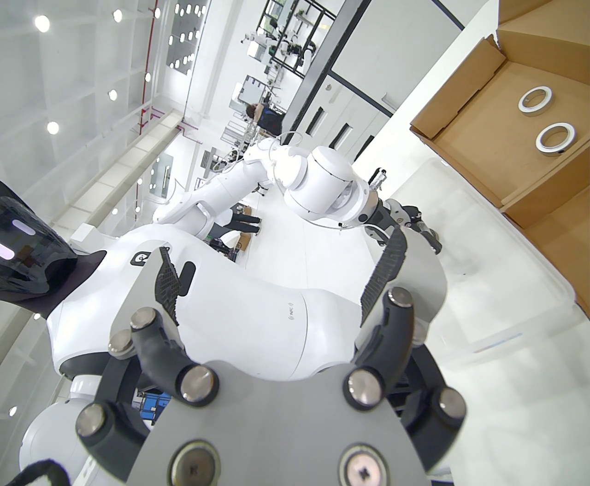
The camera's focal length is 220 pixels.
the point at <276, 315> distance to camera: 1.5 feet
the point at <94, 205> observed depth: 13.5 feet
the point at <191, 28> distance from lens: 13.3 feet
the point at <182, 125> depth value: 16.4 feet
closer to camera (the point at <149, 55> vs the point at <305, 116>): the point at <305, 116>
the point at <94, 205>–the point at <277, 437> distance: 17.8 feet
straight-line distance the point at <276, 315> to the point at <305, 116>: 2.5 feet
